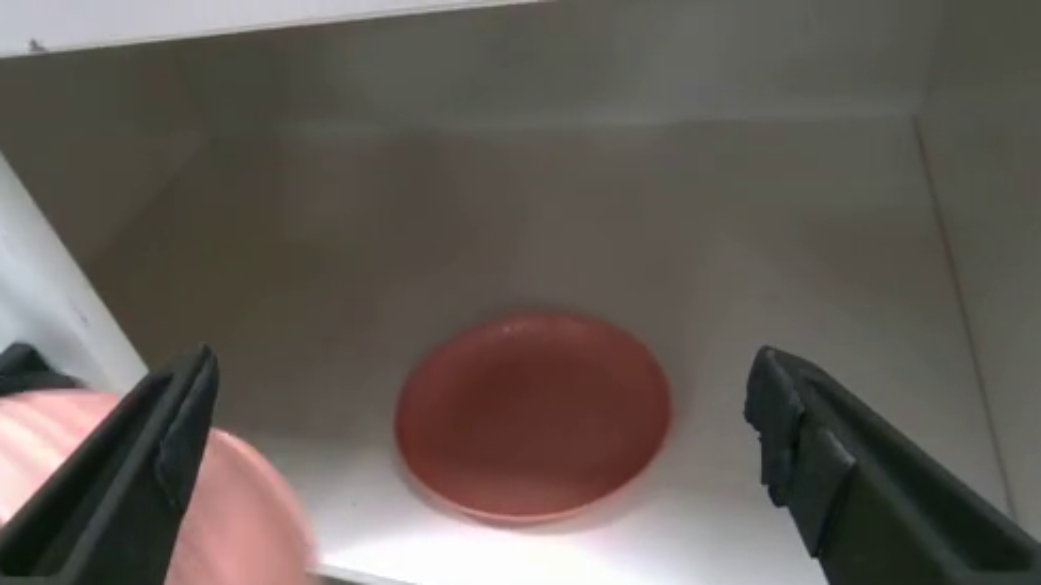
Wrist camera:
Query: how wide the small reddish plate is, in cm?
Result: 15.0 centimeters
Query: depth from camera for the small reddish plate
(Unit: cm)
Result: 39.9 centimeters
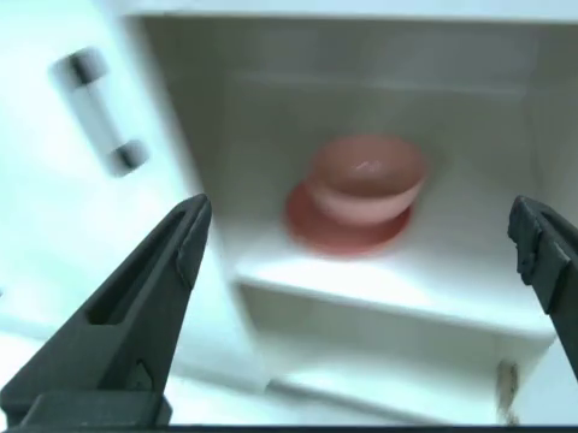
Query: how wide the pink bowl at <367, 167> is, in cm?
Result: 13.5 centimeters
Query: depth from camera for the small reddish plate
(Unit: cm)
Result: 46.3 centimeters
